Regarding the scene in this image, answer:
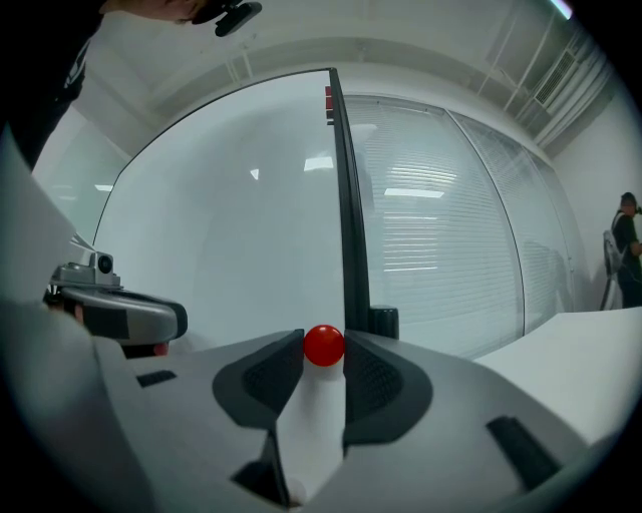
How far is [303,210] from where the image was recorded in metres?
0.149

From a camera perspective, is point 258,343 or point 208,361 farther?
point 258,343

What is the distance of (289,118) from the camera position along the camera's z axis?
19.3 cm

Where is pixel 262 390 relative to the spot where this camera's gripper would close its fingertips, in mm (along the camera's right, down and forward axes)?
(-23, 14, -48)

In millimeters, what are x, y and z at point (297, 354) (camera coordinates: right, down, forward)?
(-17, 70, 96)

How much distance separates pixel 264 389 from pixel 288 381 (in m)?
0.026

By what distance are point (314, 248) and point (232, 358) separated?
0.105 meters

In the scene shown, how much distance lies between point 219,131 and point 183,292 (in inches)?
11.98

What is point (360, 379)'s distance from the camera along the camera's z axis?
76 mm

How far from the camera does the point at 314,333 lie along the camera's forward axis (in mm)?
103

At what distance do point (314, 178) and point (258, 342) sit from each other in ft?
0.522

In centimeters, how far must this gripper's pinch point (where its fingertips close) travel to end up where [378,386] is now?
6.0

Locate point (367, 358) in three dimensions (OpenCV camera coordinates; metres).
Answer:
(0.026, 0.058, 0.074)

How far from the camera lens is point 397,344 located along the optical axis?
74mm

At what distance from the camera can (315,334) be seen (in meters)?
0.103

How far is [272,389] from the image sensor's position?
0.065 m

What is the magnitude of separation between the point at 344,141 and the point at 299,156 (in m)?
0.058

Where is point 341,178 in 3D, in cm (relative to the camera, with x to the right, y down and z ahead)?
(2.0, -8.1, 14.7)

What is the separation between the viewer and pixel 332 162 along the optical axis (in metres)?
0.157

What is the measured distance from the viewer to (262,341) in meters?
0.079

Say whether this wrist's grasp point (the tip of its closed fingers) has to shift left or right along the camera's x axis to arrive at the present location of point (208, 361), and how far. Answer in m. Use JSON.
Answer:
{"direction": "left", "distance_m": 0.042}
